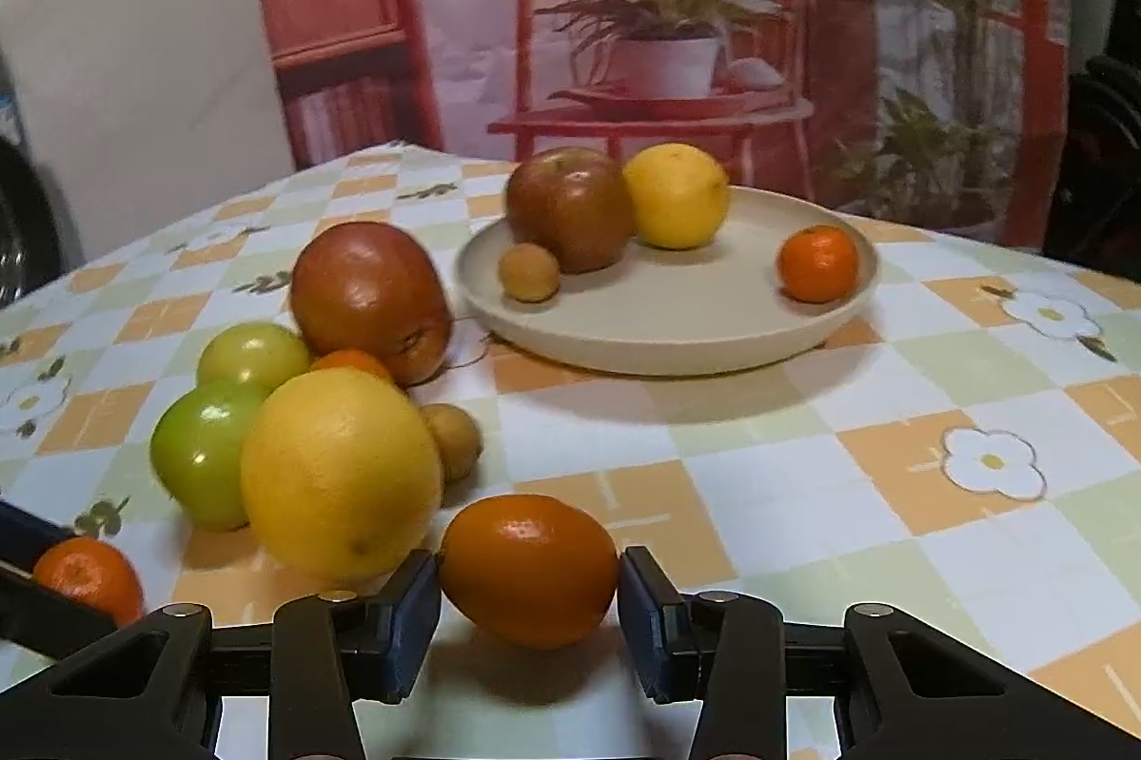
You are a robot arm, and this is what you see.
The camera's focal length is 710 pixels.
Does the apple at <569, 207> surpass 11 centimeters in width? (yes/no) No
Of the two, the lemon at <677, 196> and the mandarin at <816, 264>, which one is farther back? The lemon
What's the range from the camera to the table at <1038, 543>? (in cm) 16.8 centimeters
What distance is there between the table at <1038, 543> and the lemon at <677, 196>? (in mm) 234 millimeters
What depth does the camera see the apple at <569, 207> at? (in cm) 32.2 centimeters
